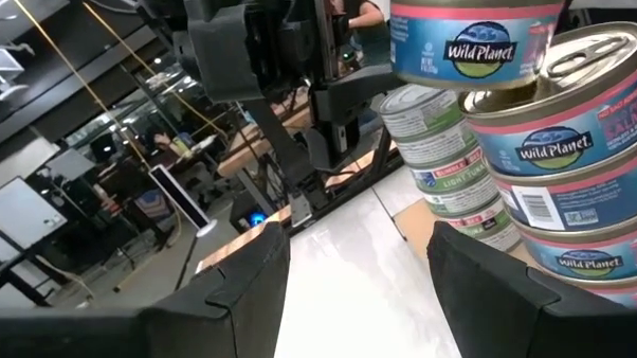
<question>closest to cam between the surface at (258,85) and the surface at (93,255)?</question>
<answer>The surface at (258,85).</answer>
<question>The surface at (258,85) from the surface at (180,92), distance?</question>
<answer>~4.53 m.</answer>
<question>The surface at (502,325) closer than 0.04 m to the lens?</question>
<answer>No.</answer>
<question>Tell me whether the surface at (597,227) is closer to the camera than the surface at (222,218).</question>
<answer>Yes.</answer>
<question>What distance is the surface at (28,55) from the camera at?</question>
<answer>~3.82 m.</answer>
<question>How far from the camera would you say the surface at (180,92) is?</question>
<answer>~4.28 m.</answer>
